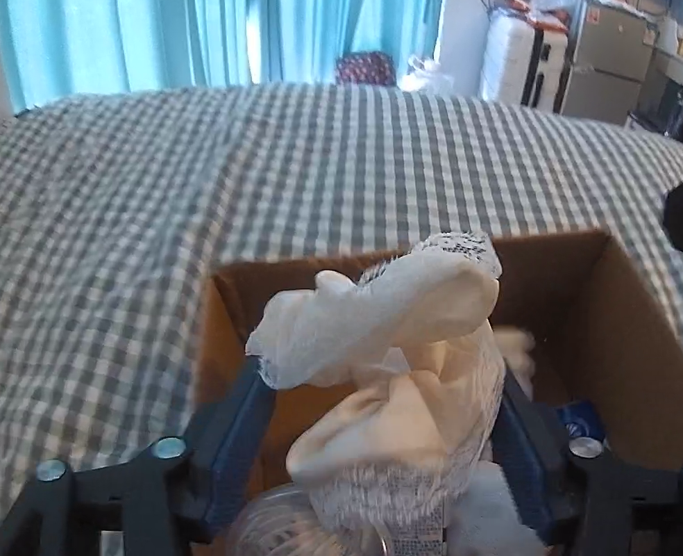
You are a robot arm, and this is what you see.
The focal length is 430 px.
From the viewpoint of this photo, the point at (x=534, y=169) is 400 mm away.
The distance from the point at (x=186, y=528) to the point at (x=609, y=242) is 234 mm.
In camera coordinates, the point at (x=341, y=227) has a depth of 347 mm.
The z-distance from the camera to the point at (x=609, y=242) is 204 mm.
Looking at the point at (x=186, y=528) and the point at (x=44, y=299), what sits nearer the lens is the point at (x=186, y=528).
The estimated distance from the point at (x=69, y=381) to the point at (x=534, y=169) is 450 mm.
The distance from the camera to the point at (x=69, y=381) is 235 mm.
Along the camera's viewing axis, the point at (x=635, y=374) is 185 mm out.
